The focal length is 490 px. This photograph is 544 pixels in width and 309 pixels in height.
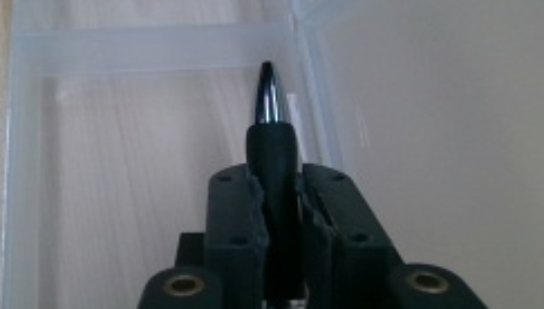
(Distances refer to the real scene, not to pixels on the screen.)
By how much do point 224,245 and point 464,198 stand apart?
9.2 centimetres

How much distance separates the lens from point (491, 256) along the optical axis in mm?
137

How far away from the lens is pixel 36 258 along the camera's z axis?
0.12 m

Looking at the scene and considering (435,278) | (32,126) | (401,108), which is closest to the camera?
(435,278)

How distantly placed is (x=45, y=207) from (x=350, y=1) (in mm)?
112

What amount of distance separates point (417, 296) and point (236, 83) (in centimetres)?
9.1

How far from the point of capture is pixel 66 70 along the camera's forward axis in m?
0.14

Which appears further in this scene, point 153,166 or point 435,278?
point 153,166

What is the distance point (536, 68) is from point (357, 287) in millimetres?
124

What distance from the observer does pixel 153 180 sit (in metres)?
0.13

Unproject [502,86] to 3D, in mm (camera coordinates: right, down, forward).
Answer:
(72, -21, 159)

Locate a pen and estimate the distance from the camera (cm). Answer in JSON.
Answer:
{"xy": [274, 142], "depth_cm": 10.4}

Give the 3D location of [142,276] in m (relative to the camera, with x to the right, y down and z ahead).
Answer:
(-0.032, 0.030, 0.118)

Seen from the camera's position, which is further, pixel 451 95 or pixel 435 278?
pixel 451 95

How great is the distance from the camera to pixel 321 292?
81 mm

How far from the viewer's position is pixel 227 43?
0.486ft

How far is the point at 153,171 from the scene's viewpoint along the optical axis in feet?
0.42

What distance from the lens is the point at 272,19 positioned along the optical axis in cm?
15.4

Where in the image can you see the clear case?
(21, 180)
